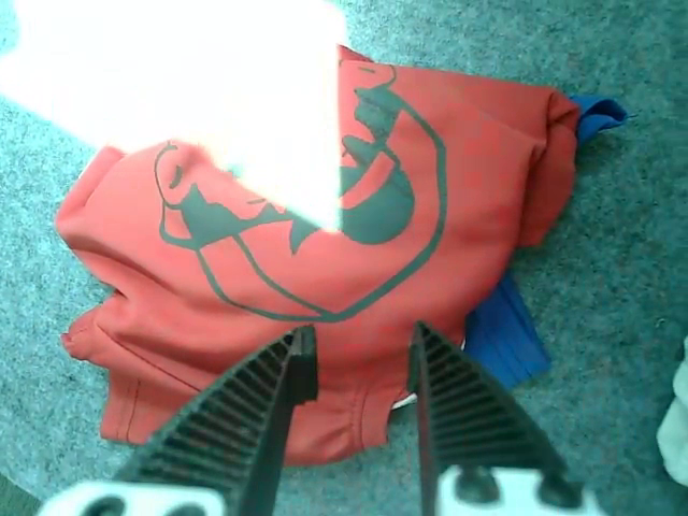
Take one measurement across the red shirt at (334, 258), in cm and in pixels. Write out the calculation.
Physical span ≈ 21.7 cm
Edge pixels: (56, 219), (496, 282)
Apparent span = √((496 - 56)² + (282 - 219)²) = 444 px
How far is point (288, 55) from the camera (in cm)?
26.2
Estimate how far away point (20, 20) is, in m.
0.288
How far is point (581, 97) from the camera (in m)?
0.222
